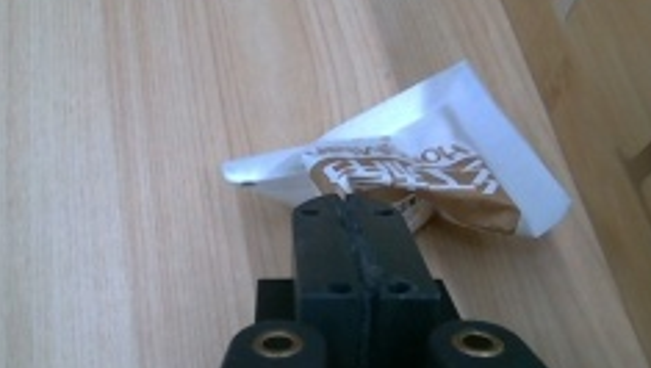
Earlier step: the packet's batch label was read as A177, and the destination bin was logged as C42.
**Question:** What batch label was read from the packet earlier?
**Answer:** A177

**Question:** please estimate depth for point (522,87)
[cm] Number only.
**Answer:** 16.1

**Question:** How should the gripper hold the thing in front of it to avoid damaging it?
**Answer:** Gently, without crushing or tearing it

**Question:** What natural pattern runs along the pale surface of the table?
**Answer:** Woodgrain

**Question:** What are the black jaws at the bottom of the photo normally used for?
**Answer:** Gripping and picking things up

